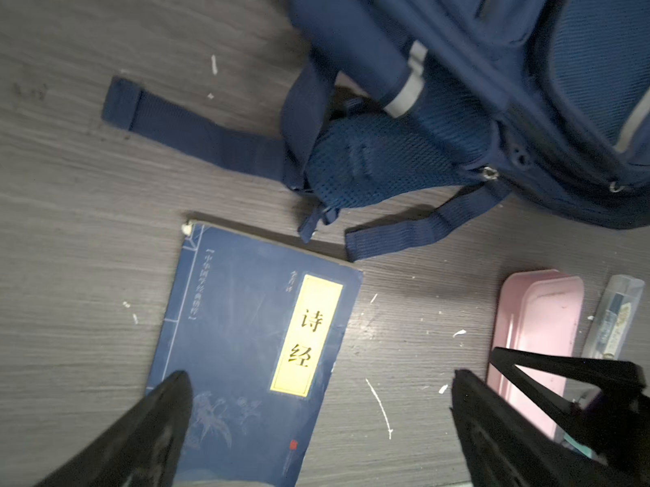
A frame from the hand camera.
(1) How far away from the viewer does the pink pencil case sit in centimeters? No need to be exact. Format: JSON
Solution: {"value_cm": 27}
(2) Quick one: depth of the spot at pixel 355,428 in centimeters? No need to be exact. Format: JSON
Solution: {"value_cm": 26}
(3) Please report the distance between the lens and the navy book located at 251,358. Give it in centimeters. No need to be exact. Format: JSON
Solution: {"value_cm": 20}
